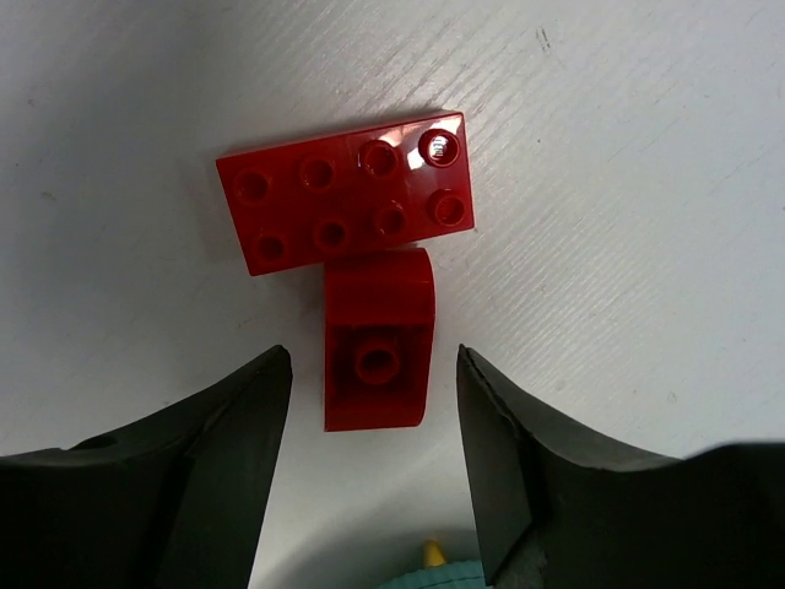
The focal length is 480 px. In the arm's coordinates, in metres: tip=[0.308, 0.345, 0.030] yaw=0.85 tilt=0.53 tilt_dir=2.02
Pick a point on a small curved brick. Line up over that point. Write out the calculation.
Small curved brick: at (378, 338)
Spot straight below the gripper: (372, 355)
Gap right in the picture ≈ 0.001 m
Gap up in the picture ≈ 0.008 m
Picture right, in the arm's axes = (cos(yaw), sin(yaw)) = (cos(0.85), sin(0.85)) = (0.660, 0.751)
Picture up, in the arm's axes = (-sin(yaw), cos(yaw)) = (-0.751, 0.660)
Move = gap right * picture right + gap up * picture up = 0.001 * (0.660, 0.751) + 0.008 * (-0.751, 0.660) = (-0.005, 0.006) m
Goal = tip + move = (0.308, 0.345) + (-0.005, 0.006) = (0.303, 0.351) m
Length of the move = sqrt((-0.005)^2 + 0.006^2) = 0.008 m
Lined up before moving (within 0.02 m)? 0.008 < 0.02, so yes
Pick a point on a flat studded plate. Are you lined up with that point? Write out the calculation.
Flat studded plate: at (346, 192)
Spot straight below the gripper: (372, 355)
Gap right in the picture ≈ -0.007 m
Gap up in the picture ≈ 0.051 m
Picture right, in the arm's axes = (cos(yaw), sin(yaw)) = (cos(0.85), sin(0.85)) = (0.660, 0.751)
Picture up, in the arm's axes = (-sin(yaw), cos(yaw)) = (-0.751, 0.660)
Move = gap right * picture right + gap up * picture up = -0.007 * (0.660, 0.751) + 0.051 * (-0.751, 0.660) = (-0.043, 0.028) m
Goal = tip + move = (0.308, 0.345) + (-0.043, 0.028) = (0.265, 0.373) m
Length of the move = sqrt((-0.043)^2 + 0.028^2) = 0.051 m
Lined up (within 0.02 m)? 0.051 >= 0.02, so no
